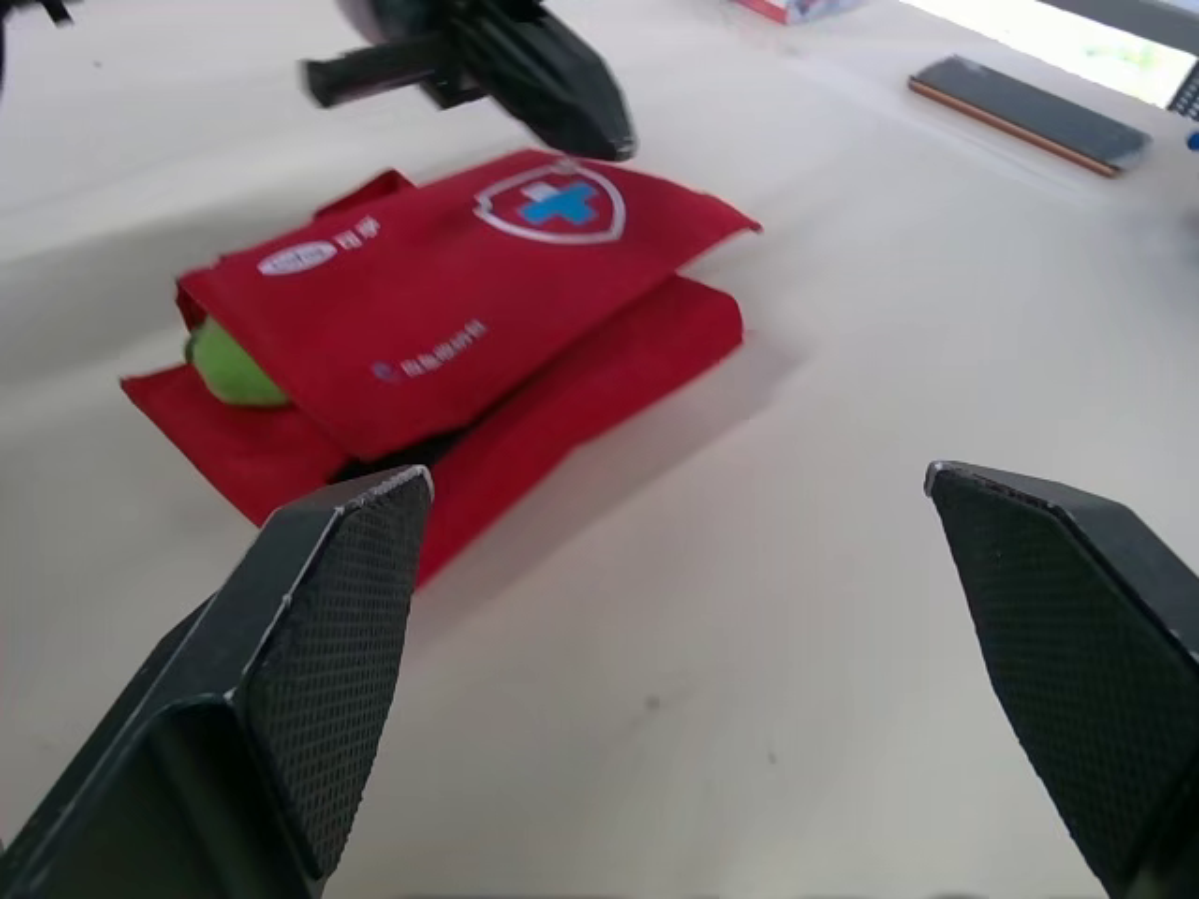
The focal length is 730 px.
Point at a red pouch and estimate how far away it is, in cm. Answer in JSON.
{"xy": [398, 313], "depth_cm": 25.6}
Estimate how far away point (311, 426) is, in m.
0.256
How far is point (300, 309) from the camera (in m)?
0.255
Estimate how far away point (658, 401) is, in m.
0.280
